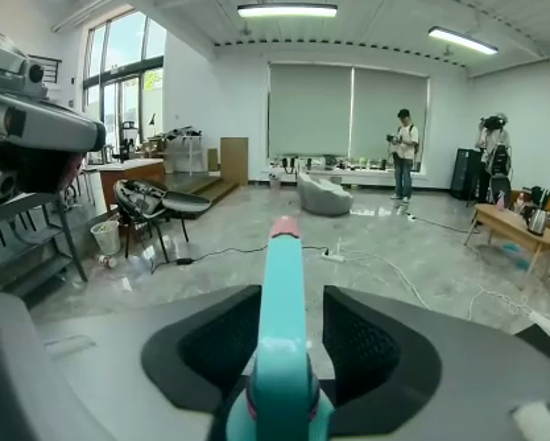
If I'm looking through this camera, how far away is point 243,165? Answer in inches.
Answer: 163.5 in.
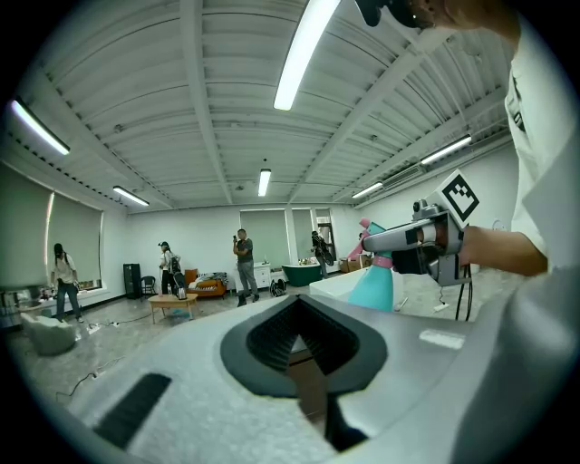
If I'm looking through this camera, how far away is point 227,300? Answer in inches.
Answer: 119.0 in.
